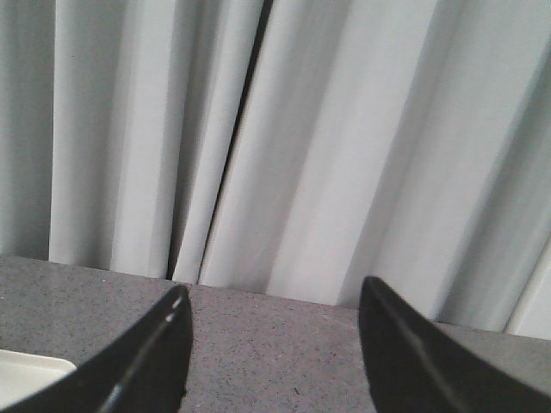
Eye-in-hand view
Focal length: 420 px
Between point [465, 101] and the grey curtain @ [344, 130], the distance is 17.5 cm.
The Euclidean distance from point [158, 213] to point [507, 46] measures 54.4 cm.
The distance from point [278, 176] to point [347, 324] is 26.0 cm.
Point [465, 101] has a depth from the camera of 61.3 cm.
